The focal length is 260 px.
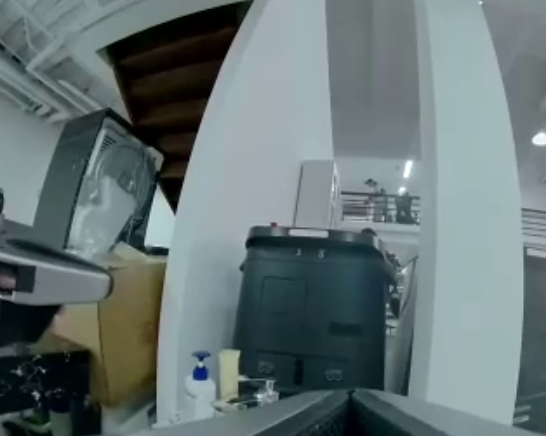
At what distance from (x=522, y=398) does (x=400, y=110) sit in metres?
5.025

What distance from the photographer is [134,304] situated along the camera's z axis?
0.881 m

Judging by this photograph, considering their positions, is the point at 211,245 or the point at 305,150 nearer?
the point at 211,245

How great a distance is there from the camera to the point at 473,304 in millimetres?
413

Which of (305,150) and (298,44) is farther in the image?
(305,150)

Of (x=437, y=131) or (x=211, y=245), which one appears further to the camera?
(x=211, y=245)

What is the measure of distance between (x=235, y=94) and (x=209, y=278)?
2.651 feet

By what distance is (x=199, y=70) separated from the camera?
211.3 centimetres

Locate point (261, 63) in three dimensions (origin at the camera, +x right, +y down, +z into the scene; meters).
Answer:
(-0.094, -0.844, 1.408)

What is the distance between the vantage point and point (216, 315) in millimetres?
1097

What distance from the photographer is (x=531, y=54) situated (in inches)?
110.84

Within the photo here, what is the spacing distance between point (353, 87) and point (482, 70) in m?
4.277

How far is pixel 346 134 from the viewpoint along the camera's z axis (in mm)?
5231

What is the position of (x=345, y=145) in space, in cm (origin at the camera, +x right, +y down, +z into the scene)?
(146.5, -158.6, 543.6)

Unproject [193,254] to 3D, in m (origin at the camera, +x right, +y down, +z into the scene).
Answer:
(-0.292, 0.128, 0.982)

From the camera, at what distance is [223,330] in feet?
3.737

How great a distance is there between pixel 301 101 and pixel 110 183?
155.6cm

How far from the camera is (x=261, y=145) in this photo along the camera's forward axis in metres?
1.509

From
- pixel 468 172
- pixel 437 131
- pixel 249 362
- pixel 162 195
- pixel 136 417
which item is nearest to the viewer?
pixel 468 172

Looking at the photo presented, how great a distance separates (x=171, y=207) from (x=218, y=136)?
93.14 inches

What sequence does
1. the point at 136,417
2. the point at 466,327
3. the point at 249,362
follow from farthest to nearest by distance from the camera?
the point at 136,417, the point at 249,362, the point at 466,327

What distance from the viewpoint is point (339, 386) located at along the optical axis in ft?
2.381

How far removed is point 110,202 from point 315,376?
1583 mm
